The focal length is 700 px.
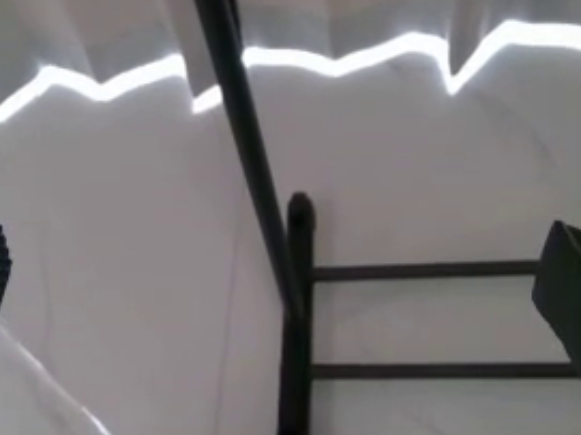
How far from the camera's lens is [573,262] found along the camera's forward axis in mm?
244

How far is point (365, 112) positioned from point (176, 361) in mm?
478

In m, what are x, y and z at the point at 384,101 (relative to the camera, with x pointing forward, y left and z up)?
(1.104, -0.139, 0.174)

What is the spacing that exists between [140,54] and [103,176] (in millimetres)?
220

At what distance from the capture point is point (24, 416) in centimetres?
85.4

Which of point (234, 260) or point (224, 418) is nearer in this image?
point (224, 418)

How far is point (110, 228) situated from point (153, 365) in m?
0.239

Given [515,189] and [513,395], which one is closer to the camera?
[513,395]

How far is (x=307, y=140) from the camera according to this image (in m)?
1.077

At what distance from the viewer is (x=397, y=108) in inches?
43.03

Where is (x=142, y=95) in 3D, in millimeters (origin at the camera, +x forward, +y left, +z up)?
(1165, 249, 202)

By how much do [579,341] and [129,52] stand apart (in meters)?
1.034

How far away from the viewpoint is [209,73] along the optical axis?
1.125 meters

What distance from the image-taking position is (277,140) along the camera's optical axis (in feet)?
3.547

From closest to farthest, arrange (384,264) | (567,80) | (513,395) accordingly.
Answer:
(513,395), (384,264), (567,80)

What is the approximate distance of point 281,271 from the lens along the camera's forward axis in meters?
0.757

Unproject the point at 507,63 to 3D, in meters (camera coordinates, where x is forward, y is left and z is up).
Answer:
(1.118, -0.323, 0.231)

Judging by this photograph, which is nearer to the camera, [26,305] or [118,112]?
[26,305]

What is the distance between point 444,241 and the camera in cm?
95.6

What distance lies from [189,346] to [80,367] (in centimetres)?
14.9

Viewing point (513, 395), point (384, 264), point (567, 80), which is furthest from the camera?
point (567, 80)

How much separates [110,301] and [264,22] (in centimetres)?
50.7

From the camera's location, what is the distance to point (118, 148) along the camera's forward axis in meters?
1.106
